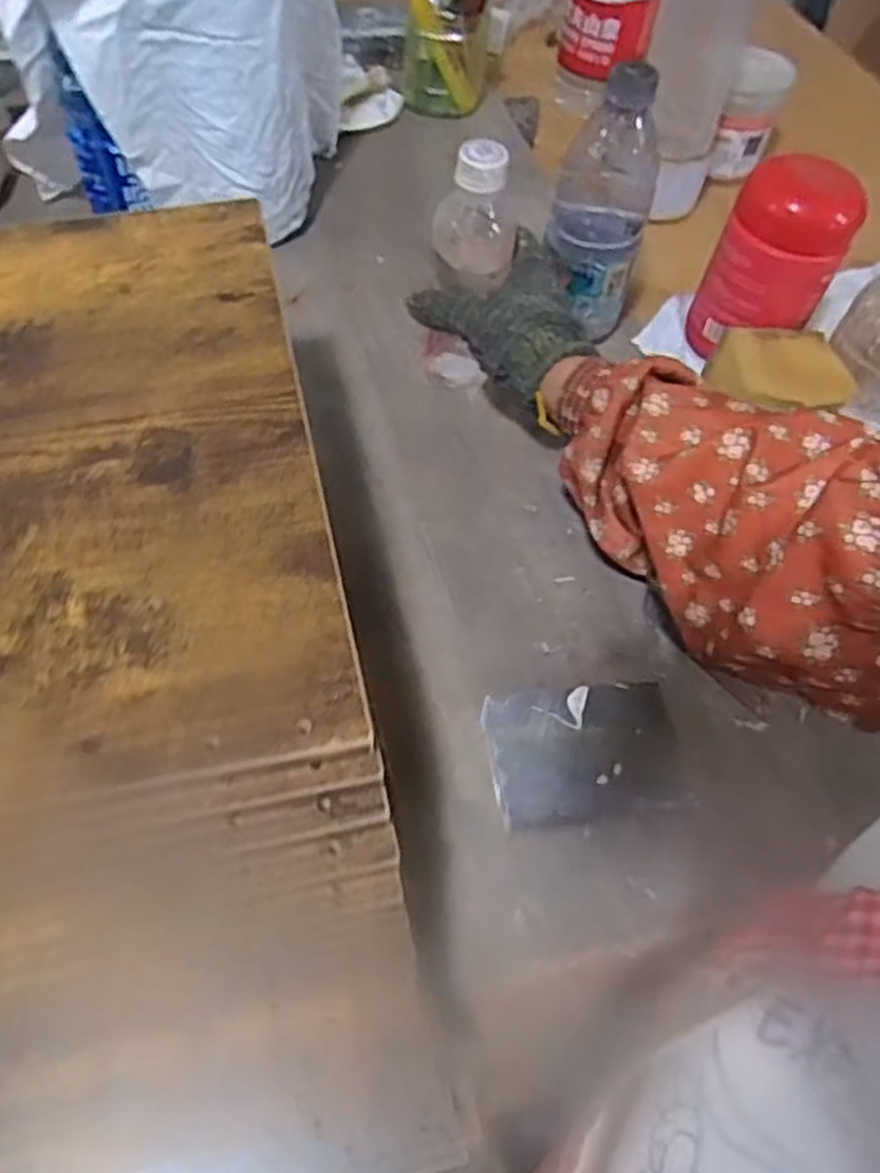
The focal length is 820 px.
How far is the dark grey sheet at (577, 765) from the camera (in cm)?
44.0
